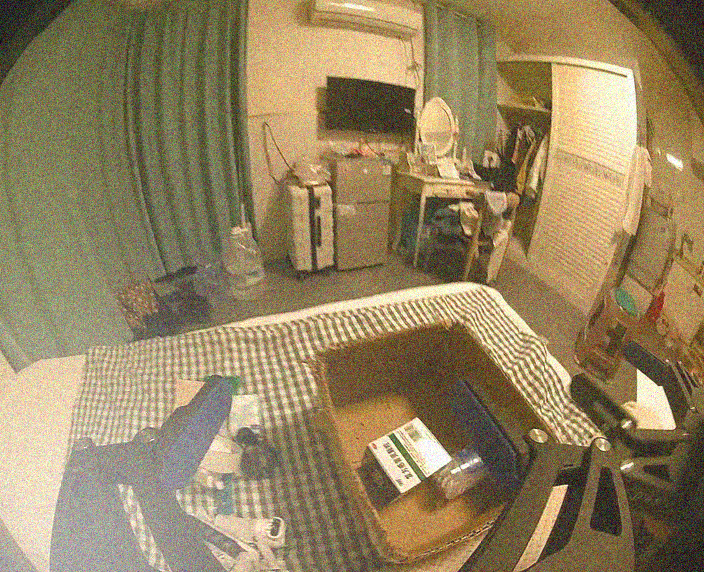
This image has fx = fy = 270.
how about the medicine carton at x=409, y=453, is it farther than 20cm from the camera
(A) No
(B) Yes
B
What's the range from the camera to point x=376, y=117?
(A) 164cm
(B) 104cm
A
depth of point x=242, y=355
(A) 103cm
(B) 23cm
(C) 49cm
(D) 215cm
C
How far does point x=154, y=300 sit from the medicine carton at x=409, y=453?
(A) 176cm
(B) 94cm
A
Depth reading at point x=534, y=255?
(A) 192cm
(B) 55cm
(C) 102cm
A
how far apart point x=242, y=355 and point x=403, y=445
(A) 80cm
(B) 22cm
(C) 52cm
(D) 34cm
D
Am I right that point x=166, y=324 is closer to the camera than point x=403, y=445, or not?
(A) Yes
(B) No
B
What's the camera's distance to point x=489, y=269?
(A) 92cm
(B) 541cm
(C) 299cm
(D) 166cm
D
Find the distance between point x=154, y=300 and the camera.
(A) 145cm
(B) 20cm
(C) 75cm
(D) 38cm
A
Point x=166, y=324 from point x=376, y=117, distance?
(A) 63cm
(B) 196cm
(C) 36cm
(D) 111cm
B
